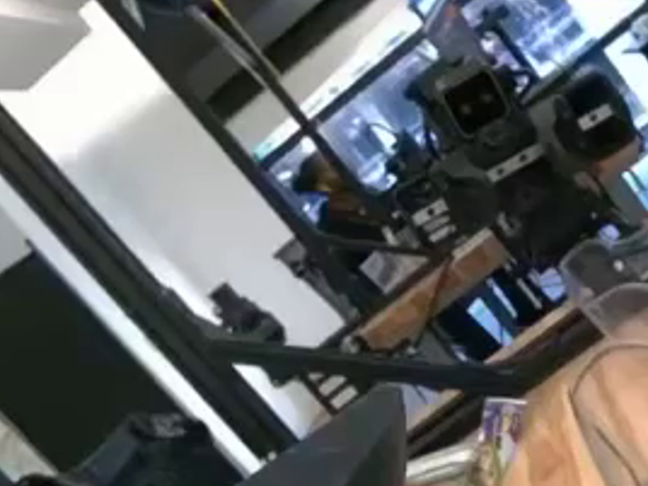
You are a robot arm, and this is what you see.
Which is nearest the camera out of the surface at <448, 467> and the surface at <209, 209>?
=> The surface at <448, 467>
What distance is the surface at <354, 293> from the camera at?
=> 2.152 m
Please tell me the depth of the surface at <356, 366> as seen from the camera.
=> 0.779 m
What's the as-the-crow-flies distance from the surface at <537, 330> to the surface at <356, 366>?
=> 0.212 m
